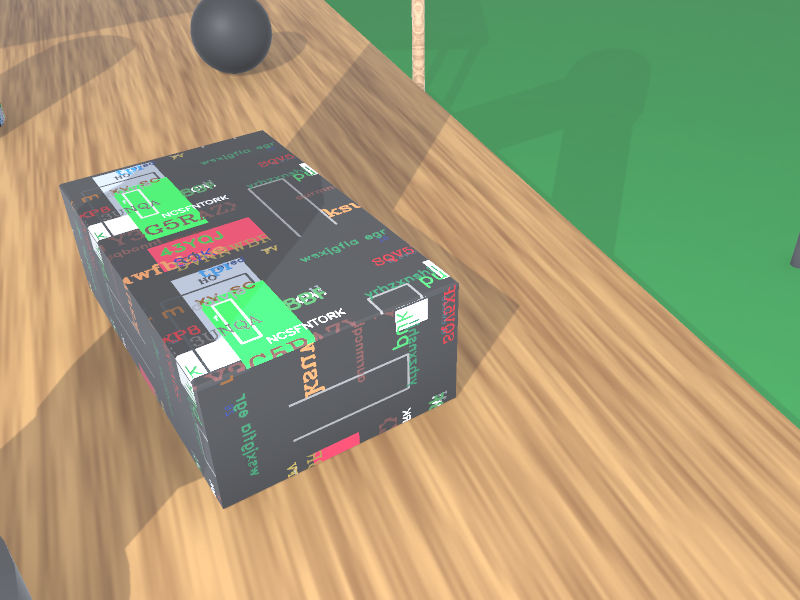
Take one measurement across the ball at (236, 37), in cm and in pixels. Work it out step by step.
Actual size ≈ 5.8 cm
Endpoints: (191, 37), (271, 37)
Size in pixels = 271 - 191 = 80 px
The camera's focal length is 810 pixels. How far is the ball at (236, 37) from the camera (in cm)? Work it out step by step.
Depth = focal length × actual size / size in pixels = 810 × 5.8 / 80 = 58.7 cm
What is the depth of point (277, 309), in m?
0.28
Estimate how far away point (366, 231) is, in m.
0.32
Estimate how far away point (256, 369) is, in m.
0.25
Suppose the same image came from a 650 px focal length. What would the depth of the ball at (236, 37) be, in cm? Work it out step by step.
Depth = focal length × actual size / size in pixels = 650 × 5.8 / 80 = 47.1 cm
